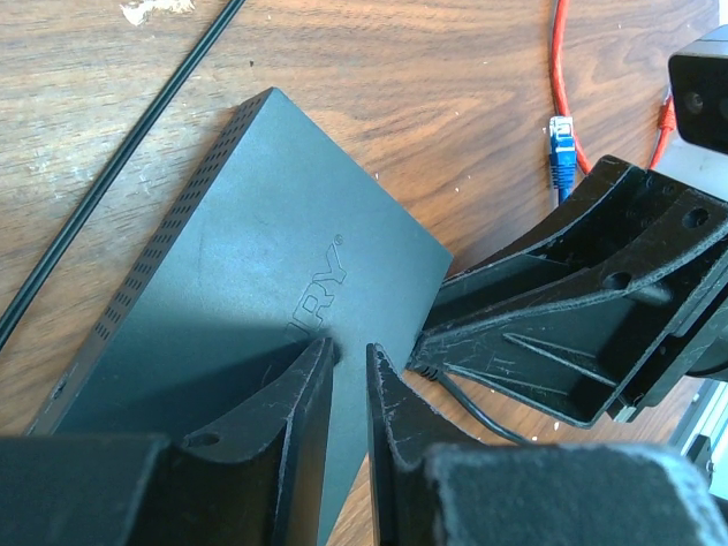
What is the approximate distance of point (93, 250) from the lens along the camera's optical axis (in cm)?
13.1

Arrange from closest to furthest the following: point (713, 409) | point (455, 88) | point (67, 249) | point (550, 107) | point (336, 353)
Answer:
1. point (67, 249)
2. point (336, 353)
3. point (455, 88)
4. point (550, 107)
5. point (713, 409)

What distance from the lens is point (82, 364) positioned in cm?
11.9

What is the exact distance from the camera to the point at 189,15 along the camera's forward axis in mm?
143

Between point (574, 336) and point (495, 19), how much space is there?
17.1 cm

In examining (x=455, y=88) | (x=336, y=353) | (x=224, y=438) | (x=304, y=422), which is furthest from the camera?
(x=455, y=88)

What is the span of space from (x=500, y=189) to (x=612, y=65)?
165 millimetres

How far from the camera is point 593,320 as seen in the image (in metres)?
0.176

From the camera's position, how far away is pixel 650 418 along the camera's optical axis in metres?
0.418

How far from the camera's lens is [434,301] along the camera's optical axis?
0.191 m

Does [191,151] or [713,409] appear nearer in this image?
[191,151]

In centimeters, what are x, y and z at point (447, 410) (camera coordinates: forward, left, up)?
(9.2, -1.7, -2.8)

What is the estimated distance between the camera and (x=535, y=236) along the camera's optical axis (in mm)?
200

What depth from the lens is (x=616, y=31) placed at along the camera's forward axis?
1.057 ft

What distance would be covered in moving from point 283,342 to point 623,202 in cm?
15.6

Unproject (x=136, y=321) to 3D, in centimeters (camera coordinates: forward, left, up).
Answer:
(11.5, 5.8, -1.2)

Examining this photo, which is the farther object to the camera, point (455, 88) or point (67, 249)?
point (455, 88)

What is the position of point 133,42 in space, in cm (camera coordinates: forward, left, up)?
(13.3, 6.8, 6.8)

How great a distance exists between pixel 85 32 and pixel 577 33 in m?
0.284

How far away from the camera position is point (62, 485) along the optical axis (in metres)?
0.038

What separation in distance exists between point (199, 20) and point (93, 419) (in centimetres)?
12.3

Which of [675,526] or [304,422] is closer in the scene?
[675,526]

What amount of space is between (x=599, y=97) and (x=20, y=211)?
0.338m
